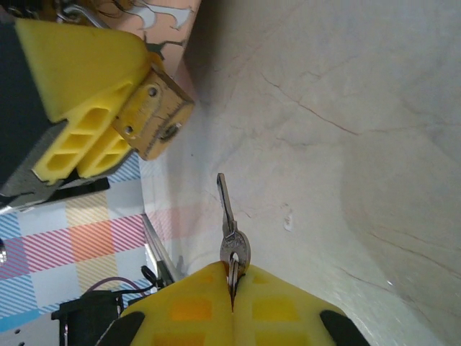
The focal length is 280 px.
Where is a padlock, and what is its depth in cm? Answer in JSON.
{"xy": [155, 118], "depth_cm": 10.3}
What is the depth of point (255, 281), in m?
0.079
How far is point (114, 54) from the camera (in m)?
0.097
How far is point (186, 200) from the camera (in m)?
0.288
